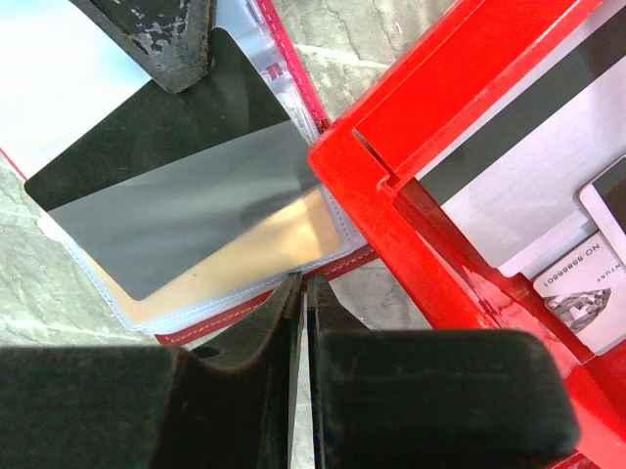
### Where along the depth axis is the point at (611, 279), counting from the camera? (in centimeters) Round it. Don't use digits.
Fifteen centimetres

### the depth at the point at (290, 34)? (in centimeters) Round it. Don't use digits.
Twelve centimetres

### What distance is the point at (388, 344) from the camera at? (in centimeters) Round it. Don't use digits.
Three centimetres

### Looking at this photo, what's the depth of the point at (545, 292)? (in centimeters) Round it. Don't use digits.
Fifteen centimetres

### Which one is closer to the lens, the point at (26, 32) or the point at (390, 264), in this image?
The point at (390, 264)

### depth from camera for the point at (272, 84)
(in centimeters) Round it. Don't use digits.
Twelve centimetres

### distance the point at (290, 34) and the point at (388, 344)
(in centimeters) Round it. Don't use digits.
Twelve centimetres

